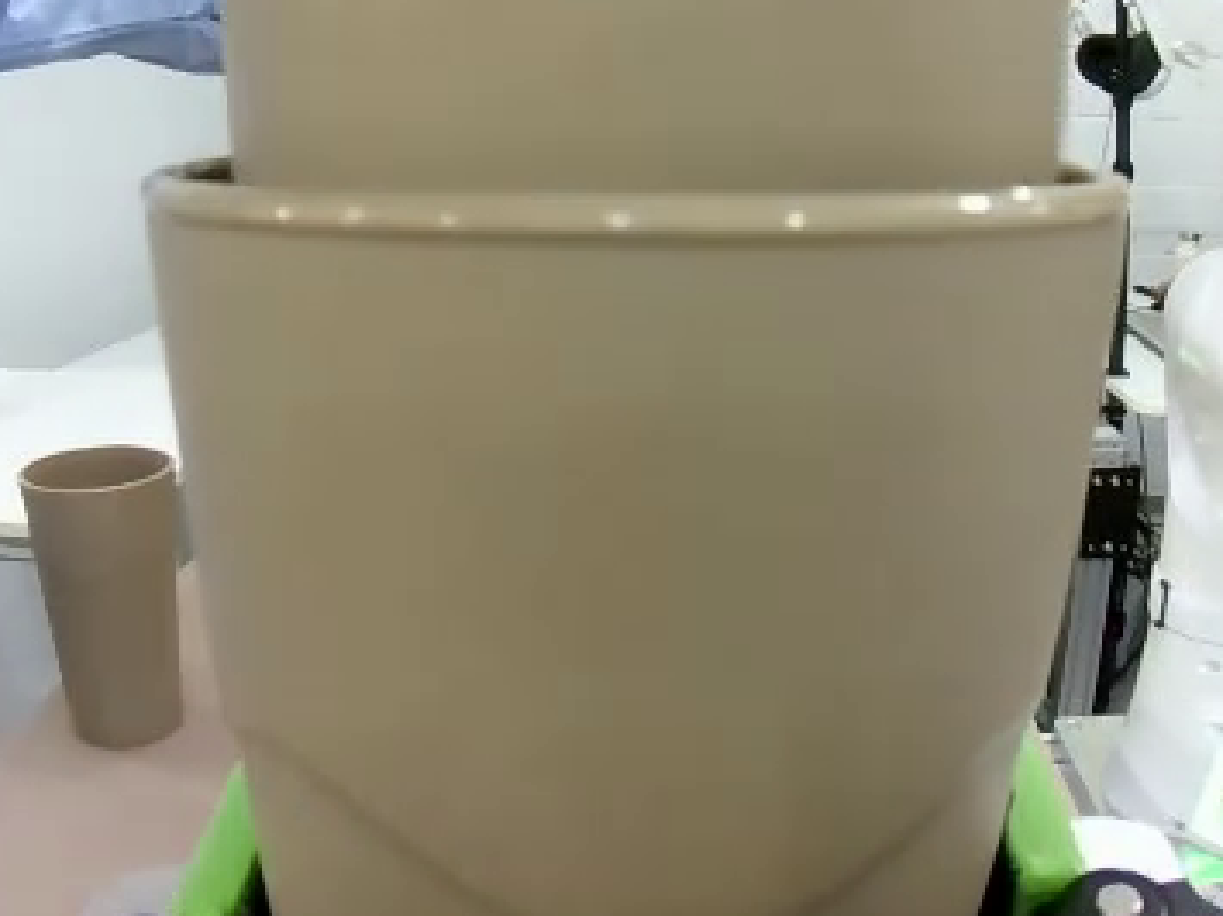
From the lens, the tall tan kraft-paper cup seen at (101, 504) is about 628 millimeters away.
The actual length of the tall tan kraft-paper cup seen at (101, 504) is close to 172 millimeters.
